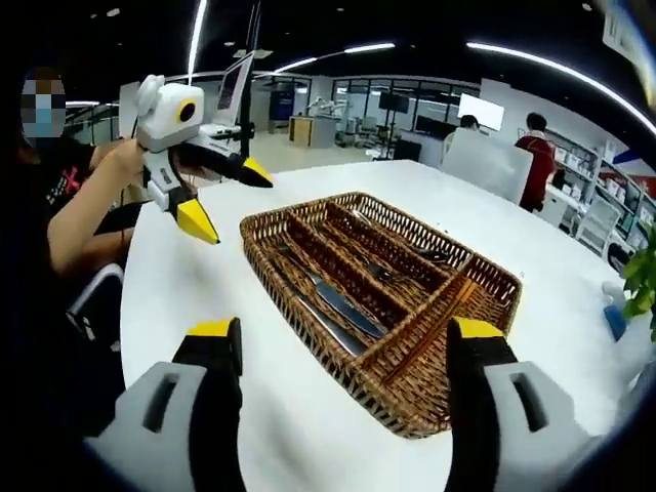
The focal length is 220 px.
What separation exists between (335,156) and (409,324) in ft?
13.701

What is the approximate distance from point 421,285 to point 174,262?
37.2 cm

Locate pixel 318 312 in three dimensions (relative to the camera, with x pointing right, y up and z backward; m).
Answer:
(-0.023, -0.092, -0.232)

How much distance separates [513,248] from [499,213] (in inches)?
10.10

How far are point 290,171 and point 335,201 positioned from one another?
1.169 feet

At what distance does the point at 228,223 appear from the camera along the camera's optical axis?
38.3 cm

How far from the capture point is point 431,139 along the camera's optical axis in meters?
3.518

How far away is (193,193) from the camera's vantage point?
167 millimetres

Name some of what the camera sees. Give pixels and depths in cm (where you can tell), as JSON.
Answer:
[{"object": "basket", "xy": [402, 406], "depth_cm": 10.7}, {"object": "knives", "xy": [344, 308], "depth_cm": 23.8}, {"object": "chair", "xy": [94, 305]}]

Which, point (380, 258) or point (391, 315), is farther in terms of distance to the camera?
point (380, 258)

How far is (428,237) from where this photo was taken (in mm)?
336

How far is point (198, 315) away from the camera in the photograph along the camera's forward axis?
203 millimetres

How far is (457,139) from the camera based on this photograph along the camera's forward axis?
0.918 meters

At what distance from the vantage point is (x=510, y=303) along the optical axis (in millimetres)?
213

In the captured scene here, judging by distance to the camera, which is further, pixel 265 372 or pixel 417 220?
pixel 417 220

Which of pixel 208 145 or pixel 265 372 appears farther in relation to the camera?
pixel 208 145

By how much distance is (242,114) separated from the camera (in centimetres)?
65.5

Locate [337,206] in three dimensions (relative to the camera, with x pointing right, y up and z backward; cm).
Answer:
(-0.2, 4.1, -37.4)
